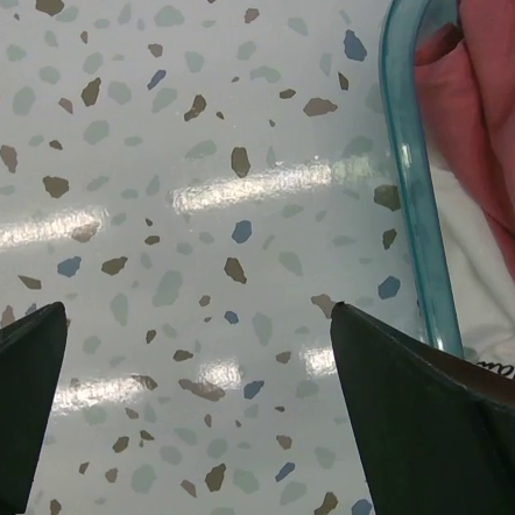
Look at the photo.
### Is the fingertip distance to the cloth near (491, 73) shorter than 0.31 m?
Yes

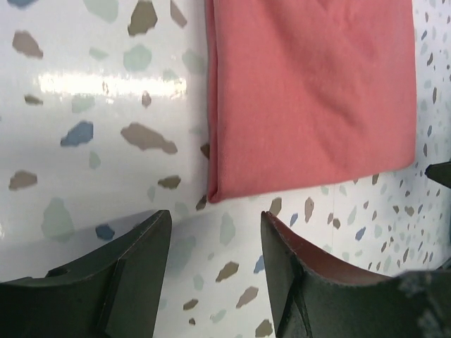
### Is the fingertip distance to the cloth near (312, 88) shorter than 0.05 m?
No

